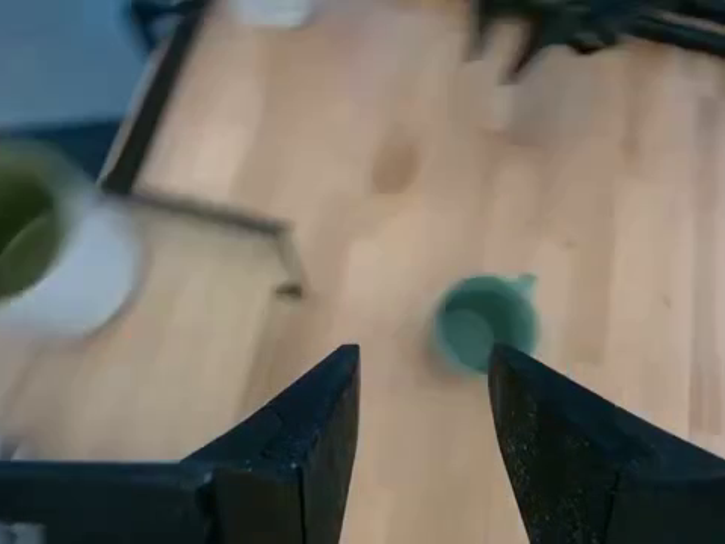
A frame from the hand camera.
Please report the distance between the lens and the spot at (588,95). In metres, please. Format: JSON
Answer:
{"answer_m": 0.609}
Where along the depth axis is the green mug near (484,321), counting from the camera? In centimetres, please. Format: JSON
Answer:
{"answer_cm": 50.5}
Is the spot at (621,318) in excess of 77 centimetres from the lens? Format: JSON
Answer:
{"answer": false}
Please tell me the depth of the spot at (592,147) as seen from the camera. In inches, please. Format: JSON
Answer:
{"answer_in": 23.0}
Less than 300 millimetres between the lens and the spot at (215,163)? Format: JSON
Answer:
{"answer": false}
